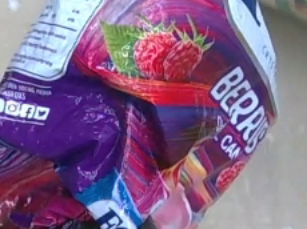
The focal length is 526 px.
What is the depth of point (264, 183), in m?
0.330
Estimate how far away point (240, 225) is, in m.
0.330
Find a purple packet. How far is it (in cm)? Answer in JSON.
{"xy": [128, 120], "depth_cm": 12.4}
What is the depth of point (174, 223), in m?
0.146
